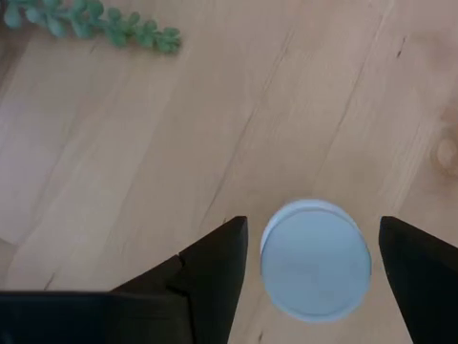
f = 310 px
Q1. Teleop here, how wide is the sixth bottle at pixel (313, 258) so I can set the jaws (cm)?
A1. 3.6cm

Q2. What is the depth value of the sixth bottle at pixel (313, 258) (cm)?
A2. 9.9cm

